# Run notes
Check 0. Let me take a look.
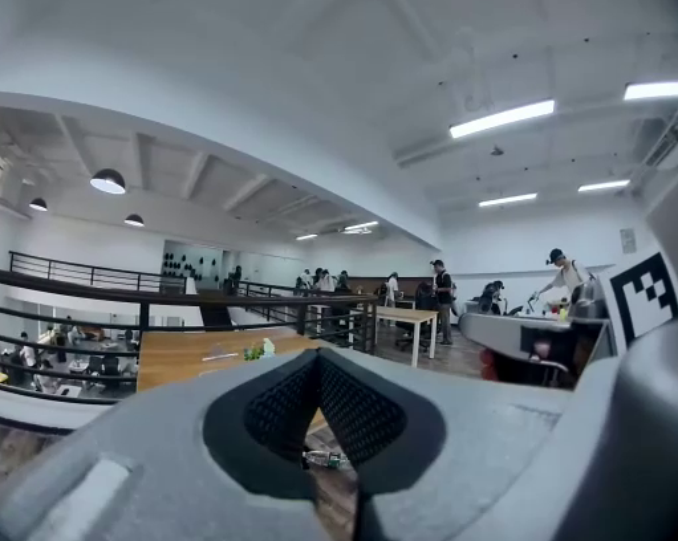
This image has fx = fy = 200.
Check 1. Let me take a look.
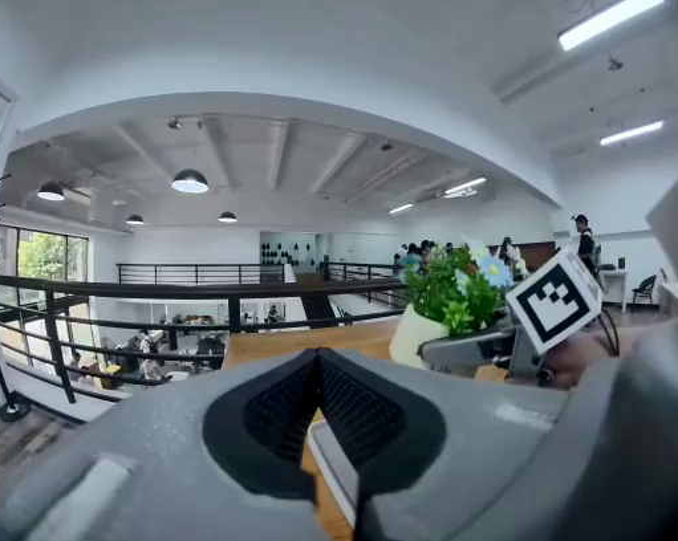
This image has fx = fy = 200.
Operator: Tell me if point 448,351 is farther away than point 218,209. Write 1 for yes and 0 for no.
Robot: 0
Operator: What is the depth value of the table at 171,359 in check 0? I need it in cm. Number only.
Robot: 70
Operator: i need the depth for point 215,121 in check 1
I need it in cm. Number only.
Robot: 276
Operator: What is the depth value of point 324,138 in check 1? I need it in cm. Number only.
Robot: 386
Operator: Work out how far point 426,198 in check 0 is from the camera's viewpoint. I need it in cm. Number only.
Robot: 481
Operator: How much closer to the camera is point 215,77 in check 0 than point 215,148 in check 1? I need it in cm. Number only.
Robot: 233
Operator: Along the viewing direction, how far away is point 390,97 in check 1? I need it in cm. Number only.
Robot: 129
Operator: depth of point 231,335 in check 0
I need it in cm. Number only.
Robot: 120
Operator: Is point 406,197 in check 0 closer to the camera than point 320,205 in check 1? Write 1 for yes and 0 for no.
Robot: 1
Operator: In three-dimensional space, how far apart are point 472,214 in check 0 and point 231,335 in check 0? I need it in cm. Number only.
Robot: 663
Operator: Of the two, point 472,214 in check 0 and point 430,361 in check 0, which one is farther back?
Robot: point 472,214 in check 0
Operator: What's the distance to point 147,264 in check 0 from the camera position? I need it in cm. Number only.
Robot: 478
